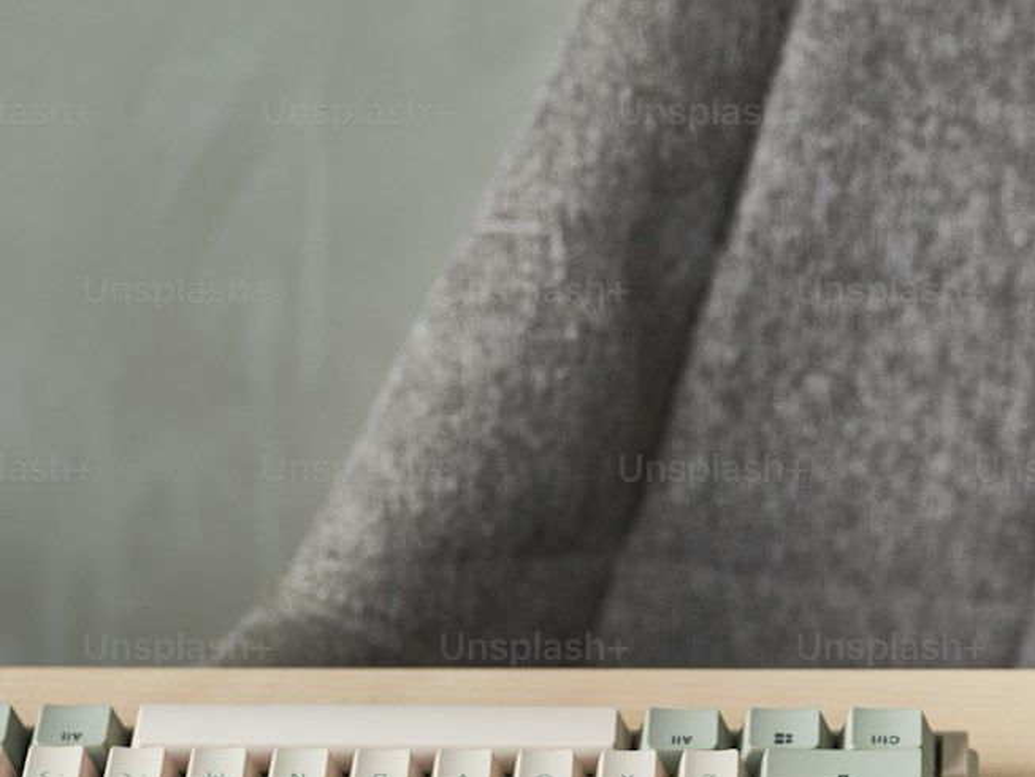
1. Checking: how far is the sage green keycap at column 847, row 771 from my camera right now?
approximately 76.2 centimetres
